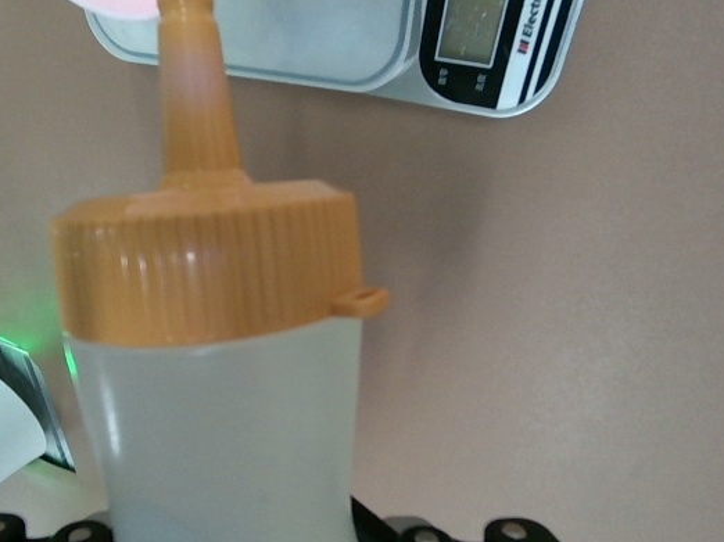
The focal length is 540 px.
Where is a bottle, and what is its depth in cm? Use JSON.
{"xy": [214, 297], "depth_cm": 8.1}
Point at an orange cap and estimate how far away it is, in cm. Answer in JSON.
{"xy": [218, 255], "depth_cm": 7.9}
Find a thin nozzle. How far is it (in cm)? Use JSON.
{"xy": [203, 154], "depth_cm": 10.4}
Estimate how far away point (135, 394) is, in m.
0.089
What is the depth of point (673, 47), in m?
0.190
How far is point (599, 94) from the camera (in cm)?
20.7
